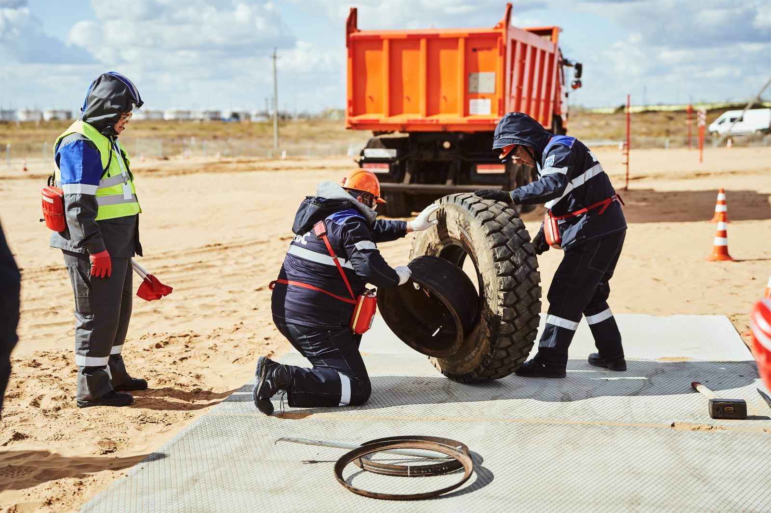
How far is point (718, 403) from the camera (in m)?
4.199
